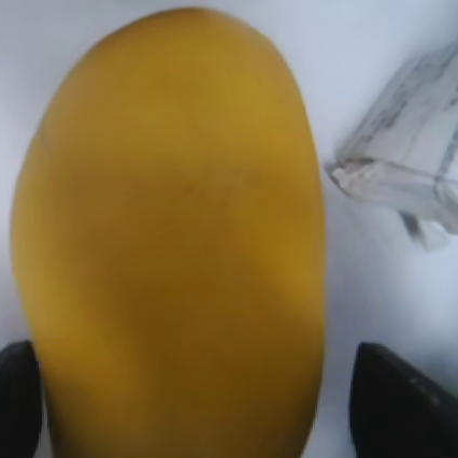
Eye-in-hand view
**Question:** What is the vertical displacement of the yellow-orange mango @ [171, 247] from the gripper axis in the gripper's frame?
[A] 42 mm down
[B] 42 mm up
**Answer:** [B] 42 mm up

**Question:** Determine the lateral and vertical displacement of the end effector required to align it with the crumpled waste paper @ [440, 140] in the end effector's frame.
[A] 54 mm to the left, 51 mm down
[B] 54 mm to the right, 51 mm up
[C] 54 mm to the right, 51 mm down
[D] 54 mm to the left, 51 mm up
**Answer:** [B] 54 mm to the right, 51 mm up

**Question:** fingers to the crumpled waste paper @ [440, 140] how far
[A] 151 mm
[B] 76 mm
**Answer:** [B] 76 mm

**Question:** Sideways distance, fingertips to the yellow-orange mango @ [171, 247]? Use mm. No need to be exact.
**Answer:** 4 mm to the left.

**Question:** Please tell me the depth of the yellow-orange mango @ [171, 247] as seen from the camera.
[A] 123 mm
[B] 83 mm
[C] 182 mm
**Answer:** [B] 83 mm

